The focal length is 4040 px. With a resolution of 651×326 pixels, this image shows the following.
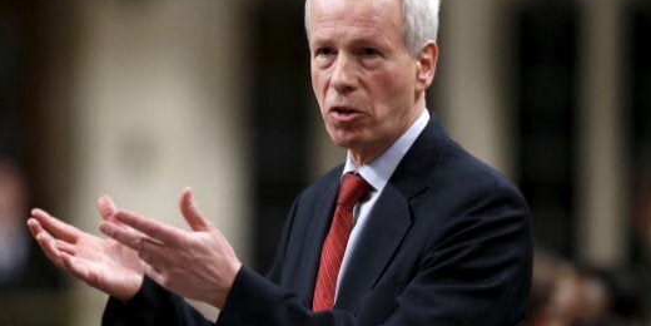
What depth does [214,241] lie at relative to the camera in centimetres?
620

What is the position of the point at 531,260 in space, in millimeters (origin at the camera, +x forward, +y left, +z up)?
(6806, -347, -163)

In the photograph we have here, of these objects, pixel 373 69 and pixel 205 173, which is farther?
pixel 205 173

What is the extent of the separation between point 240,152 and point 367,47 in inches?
726

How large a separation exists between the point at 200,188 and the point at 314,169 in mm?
862

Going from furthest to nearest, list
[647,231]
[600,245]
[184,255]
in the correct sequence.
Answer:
[600,245]
[647,231]
[184,255]

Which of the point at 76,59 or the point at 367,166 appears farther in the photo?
the point at 76,59

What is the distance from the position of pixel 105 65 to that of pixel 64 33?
12.6 inches

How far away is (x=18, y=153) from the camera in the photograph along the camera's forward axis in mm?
24633

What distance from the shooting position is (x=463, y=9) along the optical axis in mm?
25457

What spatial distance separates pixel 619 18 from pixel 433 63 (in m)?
18.8

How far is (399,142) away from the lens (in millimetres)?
6993

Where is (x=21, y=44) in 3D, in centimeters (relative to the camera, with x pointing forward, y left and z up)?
(2468, 185, 72)

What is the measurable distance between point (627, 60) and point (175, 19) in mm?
2996

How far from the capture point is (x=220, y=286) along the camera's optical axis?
6284 mm

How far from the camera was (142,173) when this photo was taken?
24652 millimetres

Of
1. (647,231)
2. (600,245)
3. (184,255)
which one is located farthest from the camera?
(600,245)

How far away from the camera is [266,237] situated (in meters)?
25.2

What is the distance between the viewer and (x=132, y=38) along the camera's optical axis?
24.7m

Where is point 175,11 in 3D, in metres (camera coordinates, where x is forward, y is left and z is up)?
(24.81, 0.92, 0.93)

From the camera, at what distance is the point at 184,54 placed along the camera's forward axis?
81.8 feet

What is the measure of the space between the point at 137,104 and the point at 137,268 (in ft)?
59.1
